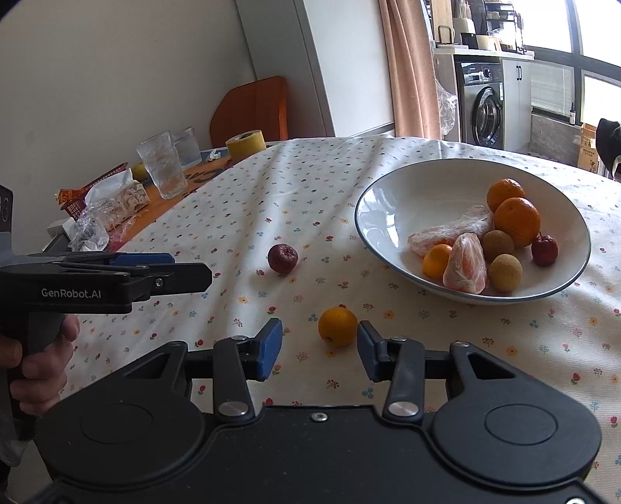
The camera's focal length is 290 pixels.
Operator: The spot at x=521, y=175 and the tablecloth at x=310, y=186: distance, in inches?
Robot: ~10.6 in
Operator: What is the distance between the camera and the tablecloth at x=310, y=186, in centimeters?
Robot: ~39.1 cm
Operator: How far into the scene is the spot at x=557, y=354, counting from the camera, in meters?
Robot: ~0.132 m
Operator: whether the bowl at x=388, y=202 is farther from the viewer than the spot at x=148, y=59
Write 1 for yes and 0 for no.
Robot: 0
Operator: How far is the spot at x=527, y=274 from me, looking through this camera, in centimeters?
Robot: ~18.3 cm
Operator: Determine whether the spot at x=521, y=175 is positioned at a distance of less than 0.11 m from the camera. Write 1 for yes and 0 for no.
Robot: 0
